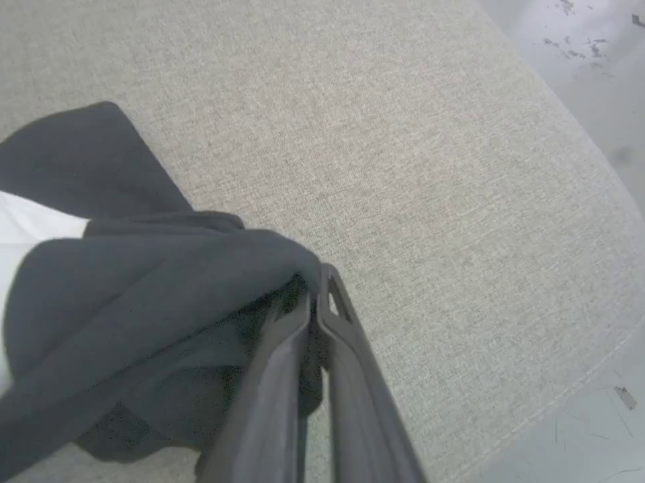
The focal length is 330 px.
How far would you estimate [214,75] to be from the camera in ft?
0.585

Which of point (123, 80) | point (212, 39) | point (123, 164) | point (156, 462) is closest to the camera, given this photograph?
point (156, 462)

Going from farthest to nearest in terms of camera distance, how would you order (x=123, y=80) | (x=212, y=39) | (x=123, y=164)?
(x=212, y=39) > (x=123, y=80) > (x=123, y=164)

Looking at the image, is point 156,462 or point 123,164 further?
point 123,164

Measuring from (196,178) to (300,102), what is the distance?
7.1 centimetres

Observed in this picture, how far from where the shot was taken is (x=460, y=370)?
0.146m

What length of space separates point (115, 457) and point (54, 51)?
20.9 centimetres

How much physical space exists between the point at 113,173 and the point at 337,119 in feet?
0.375

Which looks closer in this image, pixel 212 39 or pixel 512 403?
pixel 512 403

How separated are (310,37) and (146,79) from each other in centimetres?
10.0

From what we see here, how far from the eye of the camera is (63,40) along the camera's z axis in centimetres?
17.4

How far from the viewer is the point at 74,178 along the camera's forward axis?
0.453 feet

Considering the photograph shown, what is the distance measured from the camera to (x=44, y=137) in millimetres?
140

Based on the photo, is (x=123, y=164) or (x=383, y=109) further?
(x=383, y=109)

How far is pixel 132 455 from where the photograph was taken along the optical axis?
11.8 centimetres

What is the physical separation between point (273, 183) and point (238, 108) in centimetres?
4.9

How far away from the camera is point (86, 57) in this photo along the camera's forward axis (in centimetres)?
17.1

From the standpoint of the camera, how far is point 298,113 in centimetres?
17.7

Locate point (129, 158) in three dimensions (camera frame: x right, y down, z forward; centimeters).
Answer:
(-8.9, -3.8, 14.6)

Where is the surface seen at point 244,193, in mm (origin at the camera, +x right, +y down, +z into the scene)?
(-37, -23, 156)

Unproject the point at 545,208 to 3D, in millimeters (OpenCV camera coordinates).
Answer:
(115, -17, 177)

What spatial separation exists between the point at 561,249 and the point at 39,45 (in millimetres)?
301

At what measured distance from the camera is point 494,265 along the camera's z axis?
0.533ft
